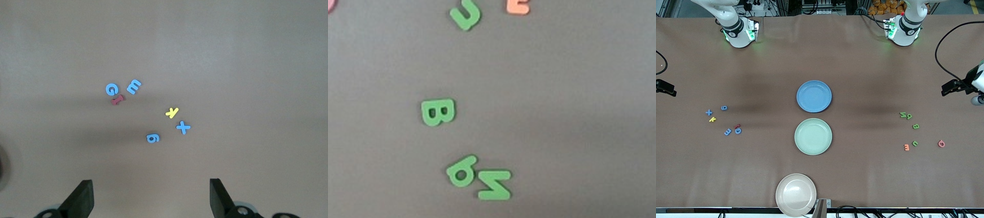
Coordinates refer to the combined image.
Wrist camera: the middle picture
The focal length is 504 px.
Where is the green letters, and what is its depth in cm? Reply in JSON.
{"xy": [440, 113], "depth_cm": 49.3}
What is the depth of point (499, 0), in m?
0.48
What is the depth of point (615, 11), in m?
0.48
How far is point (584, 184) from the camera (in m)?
0.51
